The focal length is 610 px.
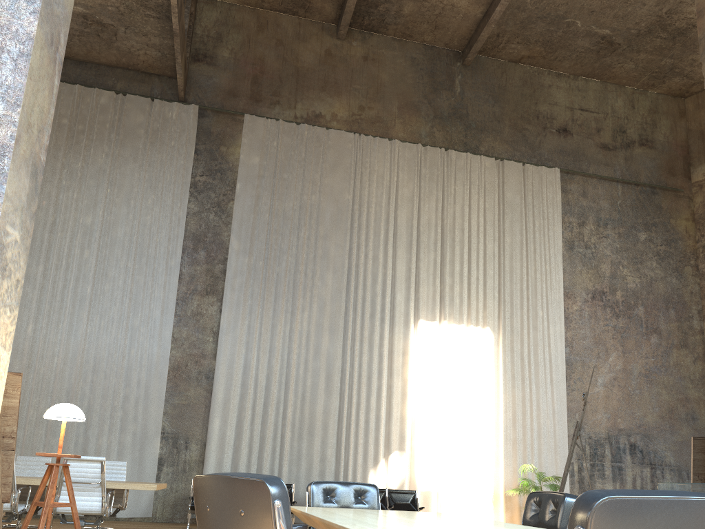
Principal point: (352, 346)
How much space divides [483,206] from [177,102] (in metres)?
7.21

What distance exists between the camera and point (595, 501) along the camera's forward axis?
135 cm

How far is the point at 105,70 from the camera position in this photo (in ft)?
42.5

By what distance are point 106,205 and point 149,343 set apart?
9.78 feet

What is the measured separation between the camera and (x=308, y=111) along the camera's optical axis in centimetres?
1383

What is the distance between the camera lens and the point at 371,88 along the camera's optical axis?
1434 cm

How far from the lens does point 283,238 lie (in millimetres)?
12863

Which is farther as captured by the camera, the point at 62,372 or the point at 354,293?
the point at 354,293

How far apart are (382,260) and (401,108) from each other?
3948 mm

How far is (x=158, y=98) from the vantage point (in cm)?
1296

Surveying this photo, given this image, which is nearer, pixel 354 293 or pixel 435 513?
pixel 435 513

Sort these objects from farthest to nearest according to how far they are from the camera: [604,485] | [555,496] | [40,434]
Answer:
[604,485]
[40,434]
[555,496]

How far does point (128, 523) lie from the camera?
10846 millimetres

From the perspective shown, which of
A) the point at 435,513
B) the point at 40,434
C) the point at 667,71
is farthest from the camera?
the point at 667,71

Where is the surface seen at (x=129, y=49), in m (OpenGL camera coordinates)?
(-4.59, 6.10, -12.46)

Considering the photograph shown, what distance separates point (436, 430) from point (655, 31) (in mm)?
10681

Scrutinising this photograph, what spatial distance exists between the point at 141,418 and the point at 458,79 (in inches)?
430

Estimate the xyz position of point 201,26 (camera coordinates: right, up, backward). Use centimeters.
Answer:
(-342, 723, -1368)

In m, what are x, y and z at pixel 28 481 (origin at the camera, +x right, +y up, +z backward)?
(-3.45, -1.44, -6.44)

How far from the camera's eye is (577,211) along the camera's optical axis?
49.0ft

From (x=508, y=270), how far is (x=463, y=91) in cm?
470

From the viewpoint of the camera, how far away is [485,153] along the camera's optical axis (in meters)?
14.7

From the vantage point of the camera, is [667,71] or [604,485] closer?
[604,485]
